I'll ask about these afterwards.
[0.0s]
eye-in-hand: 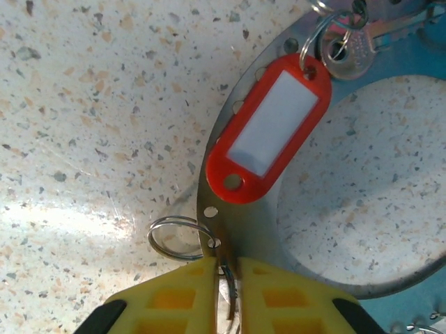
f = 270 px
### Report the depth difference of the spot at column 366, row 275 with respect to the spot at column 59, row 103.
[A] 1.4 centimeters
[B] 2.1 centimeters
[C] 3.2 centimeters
C

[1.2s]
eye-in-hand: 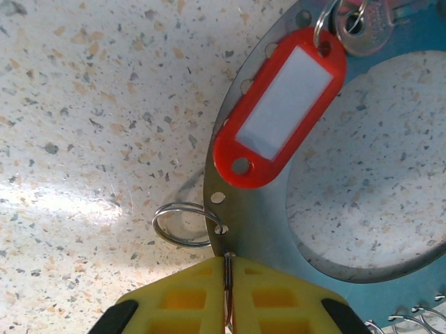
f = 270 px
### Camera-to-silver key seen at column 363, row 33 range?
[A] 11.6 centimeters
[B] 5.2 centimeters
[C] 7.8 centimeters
C

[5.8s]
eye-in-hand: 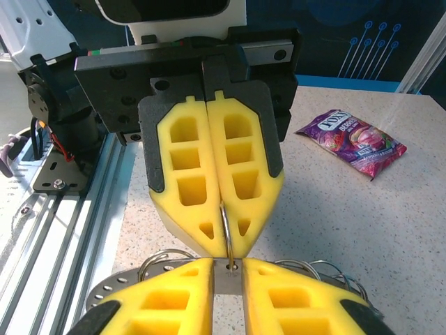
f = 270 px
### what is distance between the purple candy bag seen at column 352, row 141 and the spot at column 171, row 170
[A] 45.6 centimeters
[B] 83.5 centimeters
A

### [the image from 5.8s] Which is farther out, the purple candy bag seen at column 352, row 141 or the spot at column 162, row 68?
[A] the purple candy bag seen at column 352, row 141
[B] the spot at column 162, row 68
A

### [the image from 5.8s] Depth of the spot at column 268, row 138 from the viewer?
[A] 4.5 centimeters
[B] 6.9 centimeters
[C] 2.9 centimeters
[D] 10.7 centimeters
D

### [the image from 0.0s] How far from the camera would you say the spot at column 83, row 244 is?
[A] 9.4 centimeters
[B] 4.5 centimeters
A

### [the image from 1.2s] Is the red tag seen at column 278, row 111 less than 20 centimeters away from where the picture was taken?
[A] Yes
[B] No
A

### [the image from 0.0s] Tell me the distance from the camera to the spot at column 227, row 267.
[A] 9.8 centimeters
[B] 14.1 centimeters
A

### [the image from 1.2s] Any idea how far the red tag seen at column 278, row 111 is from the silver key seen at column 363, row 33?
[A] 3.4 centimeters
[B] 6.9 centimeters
A

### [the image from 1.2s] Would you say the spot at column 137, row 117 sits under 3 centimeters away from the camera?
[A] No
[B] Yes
A

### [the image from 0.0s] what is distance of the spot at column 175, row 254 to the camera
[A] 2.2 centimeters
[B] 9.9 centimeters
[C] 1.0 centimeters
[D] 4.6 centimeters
B

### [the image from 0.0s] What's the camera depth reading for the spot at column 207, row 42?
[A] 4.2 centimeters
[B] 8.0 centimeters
B

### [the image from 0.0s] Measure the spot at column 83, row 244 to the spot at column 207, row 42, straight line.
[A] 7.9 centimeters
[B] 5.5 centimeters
A

